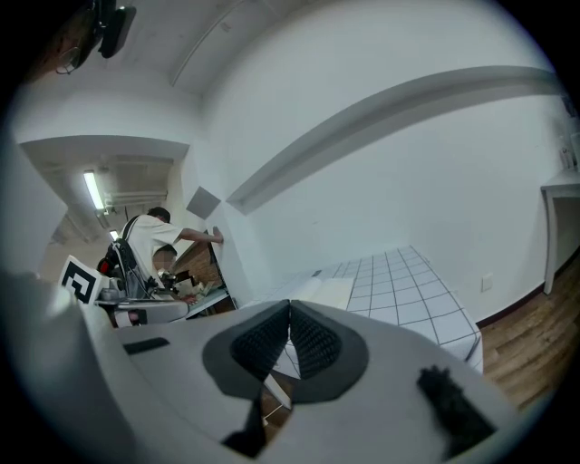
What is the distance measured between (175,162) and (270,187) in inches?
95.13

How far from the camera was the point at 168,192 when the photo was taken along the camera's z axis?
2.305 m

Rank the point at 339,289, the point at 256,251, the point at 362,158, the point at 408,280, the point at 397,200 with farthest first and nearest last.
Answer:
the point at 256,251
the point at 362,158
the point at 397,200
the point at 339,289
the point at 408,280

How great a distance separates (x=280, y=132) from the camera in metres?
0.674

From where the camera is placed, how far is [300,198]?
2.779 feet

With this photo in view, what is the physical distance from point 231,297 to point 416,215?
1.508 metres

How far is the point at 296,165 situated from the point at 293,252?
579mm

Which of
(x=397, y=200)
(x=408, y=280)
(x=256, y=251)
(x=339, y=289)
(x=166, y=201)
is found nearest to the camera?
(x=408, y=280)

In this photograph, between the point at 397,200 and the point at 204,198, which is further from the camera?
the point at 204,198

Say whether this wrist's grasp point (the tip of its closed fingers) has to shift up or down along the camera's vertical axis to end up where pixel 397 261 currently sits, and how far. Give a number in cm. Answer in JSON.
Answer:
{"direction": "down", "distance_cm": 7.2}

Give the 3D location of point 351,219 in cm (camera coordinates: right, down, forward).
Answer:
(32.6, -6.1, 71.1)

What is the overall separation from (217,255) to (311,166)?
3.561 ft

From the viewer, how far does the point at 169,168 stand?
2147 millimetres

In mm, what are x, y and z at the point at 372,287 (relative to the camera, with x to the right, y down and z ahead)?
(266, 186, 390)

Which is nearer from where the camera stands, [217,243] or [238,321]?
[238,321]

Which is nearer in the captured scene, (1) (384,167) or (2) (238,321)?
(2) (238,321)

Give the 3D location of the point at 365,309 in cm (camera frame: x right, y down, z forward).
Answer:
(19.7, 20.8, 30.8)

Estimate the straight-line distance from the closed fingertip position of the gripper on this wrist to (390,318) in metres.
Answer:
0.298

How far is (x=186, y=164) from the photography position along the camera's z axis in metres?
1.033

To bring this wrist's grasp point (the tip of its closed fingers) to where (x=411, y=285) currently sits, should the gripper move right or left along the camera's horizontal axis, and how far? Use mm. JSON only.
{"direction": "right", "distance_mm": 345}

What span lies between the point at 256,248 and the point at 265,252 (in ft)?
0.311

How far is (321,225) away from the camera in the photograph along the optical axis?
31.66 inches

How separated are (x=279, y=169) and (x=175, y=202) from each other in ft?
7.635

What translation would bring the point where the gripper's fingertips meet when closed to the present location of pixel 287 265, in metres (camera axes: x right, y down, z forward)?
(-0.020, 0.204, 0.878)

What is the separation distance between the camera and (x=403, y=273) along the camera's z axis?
37.5 centimetres

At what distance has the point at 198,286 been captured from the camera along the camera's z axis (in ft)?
4.576

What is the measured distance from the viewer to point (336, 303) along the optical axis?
39.0cm
